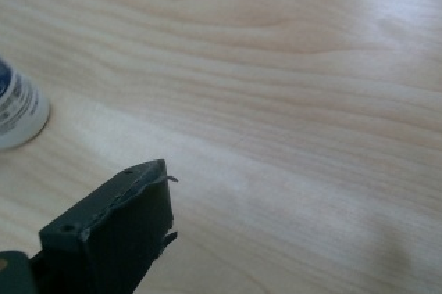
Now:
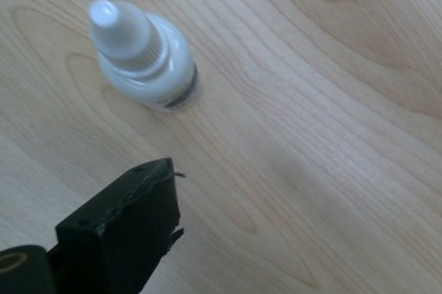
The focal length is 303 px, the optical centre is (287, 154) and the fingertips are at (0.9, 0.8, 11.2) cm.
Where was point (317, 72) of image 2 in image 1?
[187, 55]
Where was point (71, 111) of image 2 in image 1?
out of view
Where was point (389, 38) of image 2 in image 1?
[255, 5]
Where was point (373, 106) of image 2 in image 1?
[264, 62]
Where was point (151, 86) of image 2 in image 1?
out of view
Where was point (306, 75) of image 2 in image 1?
[175, 61]
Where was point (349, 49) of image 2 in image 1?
[215, 26]
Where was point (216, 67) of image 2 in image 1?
[68, 87]
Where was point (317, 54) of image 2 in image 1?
[181, 41]
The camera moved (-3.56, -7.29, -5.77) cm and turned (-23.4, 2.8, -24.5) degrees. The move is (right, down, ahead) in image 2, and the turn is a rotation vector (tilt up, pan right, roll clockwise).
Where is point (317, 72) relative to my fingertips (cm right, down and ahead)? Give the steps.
Same point in image 1: (187, 55)
Lens distortion: small
Without the rotation = (187, 55) rotated by (23.4, -2.8, 24.5) degrees = (236, -167)
Parallax in y = -167 − 72 = -239 px
Pixels from centre = -167 − 154 = -321 px
Depth = (focal length × move down − pixels from centre × move ahead) ÷ parallax = (303 × (-7.29) − (-321) × (-5.77)) ÷ (-239) = (-2208.87 − 1852.17) ÷ (-239) = -4061.04 ÷ (-239) = 17.0 cm
Right of the camera = (x − centre x) × depth ÷ focal length = (317 − 287) × 17.0 ÷ 303 = 1.7 cm
Down from the camera = (y − centre y) × depth ÷ focal length = (72 − 154) × 17.0 ÷ 303 = -4.6 cm
Offset = (right, down, depth) − fingertips = (1.7, -4.6, 17.0) − (0.9, 0.8, 11.2) = (0.8, -5.4, 5.8) cm
If I closed now, would that point be between the fingertips? no
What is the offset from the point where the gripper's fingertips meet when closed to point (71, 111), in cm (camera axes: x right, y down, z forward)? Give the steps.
Same point in image 1: out of view, so can't triangulate
Depth ≈ 14.6 cm
Right of the camera = (x − centre x) × depth ÷ focal length = (71 − 287) × 14.6 ÷ 303 = -10.4 cm
Down from the camera = (y − centre y) × depth ÷ focal length = (111 − 154) × 14.6 ÷ 303 = -2.1 cm
Offset = (right, down, depth) − fingertips = (-10.4, -2.1, 14.6) − (0.9, 0.8, 11.2) = (-11.3, -2.9, 3.4) cm
If I closed now, would that point be between the fingertips? no
